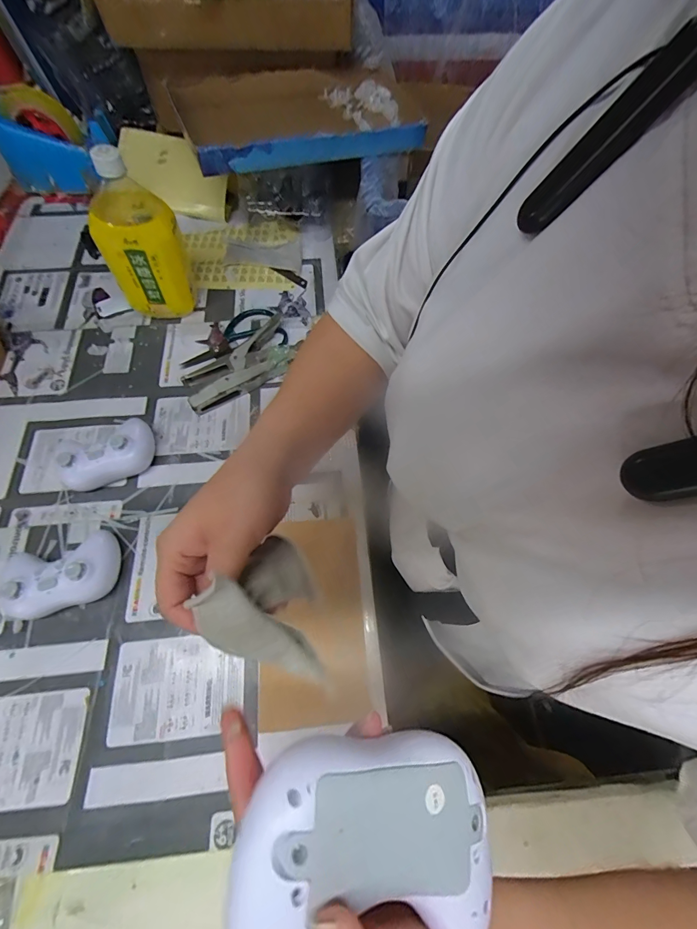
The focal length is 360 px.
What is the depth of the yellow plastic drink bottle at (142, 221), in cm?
47.8
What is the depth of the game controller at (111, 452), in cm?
44.0
